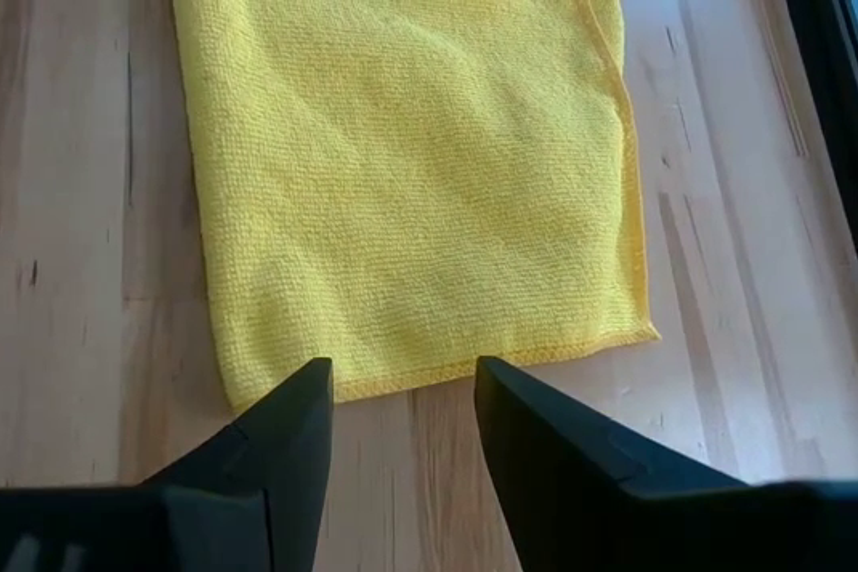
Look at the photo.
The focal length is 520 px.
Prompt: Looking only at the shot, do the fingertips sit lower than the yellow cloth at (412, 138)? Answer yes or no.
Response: Yes.

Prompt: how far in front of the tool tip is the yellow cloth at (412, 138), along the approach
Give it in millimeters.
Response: Estimated 107 millimeters.

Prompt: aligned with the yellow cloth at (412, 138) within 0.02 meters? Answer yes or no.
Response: No.

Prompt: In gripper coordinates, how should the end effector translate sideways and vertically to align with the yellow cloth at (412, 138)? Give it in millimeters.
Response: Shift 10 millimeters right and 41 millimeters up.

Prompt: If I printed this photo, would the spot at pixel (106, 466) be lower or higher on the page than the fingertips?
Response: The spot at pixel (106, 466) is lower in the photo.

